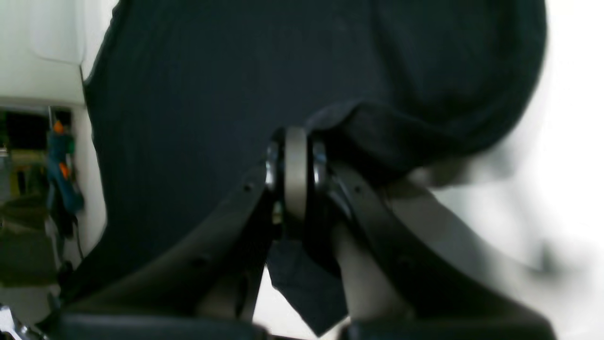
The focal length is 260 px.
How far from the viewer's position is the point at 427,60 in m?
0.14

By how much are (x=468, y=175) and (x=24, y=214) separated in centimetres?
174.8

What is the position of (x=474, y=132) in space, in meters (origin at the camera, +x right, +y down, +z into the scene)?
(0.078, -0.017, 0.118)

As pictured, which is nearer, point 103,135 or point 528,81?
point 528,81

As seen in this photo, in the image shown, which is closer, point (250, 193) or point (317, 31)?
point (250, 193)

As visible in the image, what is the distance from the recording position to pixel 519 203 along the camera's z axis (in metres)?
0.12

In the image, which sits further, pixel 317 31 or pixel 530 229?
pixel 317 31

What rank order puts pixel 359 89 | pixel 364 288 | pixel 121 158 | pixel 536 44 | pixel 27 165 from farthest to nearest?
pixel 27 165 > pixel 121 158 > pixel 359 89 > pixel 536 44 > pixel 364 288

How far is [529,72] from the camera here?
0.11 metres

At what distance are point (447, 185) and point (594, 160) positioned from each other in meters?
0.05

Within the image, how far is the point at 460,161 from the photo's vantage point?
0.409ft

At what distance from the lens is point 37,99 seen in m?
0.52

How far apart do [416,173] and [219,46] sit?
219 millimetres

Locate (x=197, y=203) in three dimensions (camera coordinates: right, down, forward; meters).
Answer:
(-0.120, 0.038, 0.295)

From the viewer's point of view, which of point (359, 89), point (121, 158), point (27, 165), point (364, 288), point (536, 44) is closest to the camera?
point (364, 288)

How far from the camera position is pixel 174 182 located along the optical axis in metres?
0.33

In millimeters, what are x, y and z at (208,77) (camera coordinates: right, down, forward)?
(-97, -95, 266)

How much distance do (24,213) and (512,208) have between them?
1763 mm

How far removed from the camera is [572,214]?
105 mm

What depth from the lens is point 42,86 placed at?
52.9cm

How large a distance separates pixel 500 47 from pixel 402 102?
47 millimetres

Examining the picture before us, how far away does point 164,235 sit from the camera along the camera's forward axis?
0.35 meters

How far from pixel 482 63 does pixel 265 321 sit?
0.24 metres
